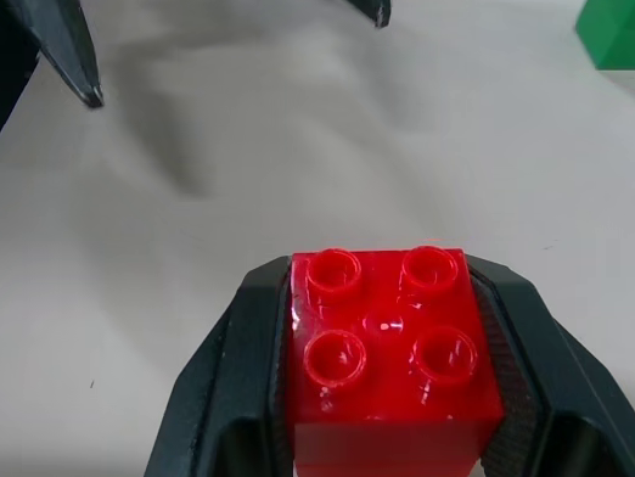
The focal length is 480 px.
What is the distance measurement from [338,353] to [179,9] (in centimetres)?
18.3

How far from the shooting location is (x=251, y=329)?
0.071 meters

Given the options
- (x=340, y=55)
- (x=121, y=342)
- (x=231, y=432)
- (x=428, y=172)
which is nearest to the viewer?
(x=231, y=432)

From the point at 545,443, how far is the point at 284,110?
135 millimetres

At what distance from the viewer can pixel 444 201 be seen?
0.146 metres

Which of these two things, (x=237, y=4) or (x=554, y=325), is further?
(x=237, y=4)

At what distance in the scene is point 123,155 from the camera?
6.15 inches

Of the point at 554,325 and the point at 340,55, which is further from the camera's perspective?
the point at 340,55

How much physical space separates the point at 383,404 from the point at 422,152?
0.349 ft

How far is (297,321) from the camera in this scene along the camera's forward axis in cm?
7.6

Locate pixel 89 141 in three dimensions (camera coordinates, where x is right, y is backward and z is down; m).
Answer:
(-0.076, -0.160, -0.032)

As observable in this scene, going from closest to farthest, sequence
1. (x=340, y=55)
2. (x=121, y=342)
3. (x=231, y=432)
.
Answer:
(x=231, y=432) < (x=121, y=342) < (x=340, y=55)

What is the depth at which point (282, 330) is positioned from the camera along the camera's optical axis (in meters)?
0.072

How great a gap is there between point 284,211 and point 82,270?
0.190 feet

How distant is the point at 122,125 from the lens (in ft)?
0.537

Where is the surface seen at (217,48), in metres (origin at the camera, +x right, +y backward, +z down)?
(-0.039, -0.186, -0.075)

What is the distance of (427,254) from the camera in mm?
78

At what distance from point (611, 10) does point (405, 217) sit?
0.120 meters

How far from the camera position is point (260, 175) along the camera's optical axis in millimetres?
151

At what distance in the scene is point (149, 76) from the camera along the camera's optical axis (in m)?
0.177

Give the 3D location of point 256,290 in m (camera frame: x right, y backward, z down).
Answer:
(-0.010, -0.079, 0.008)

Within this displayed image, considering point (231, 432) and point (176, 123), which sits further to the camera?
point (176, 123)

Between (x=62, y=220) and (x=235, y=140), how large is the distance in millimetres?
58
